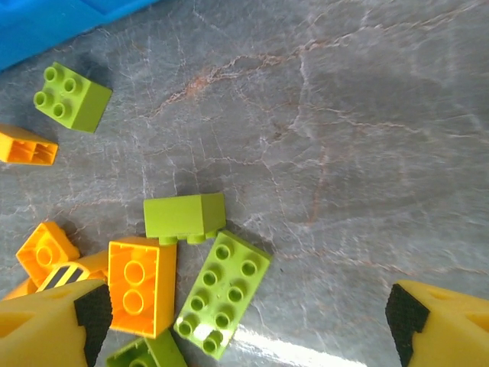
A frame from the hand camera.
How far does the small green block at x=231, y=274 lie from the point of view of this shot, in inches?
6.3 inches
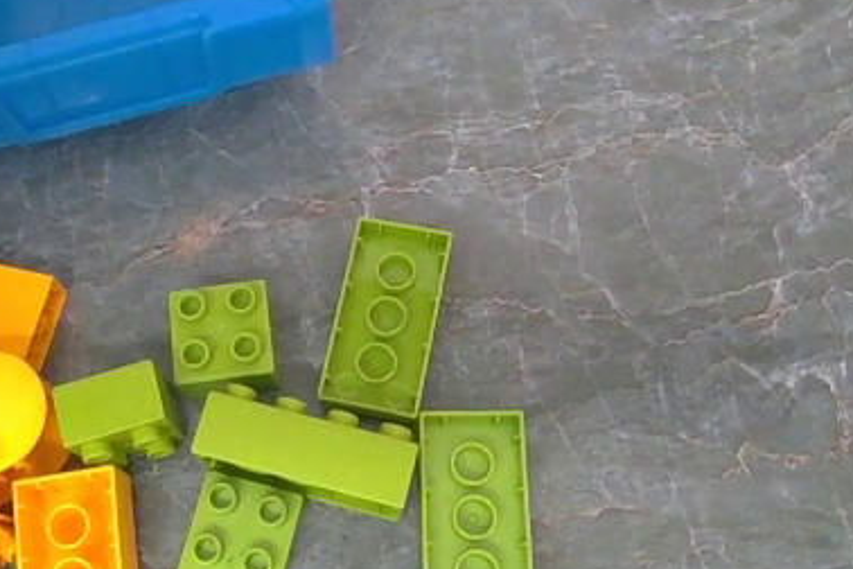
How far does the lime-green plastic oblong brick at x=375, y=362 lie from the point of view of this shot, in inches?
11.1 inches
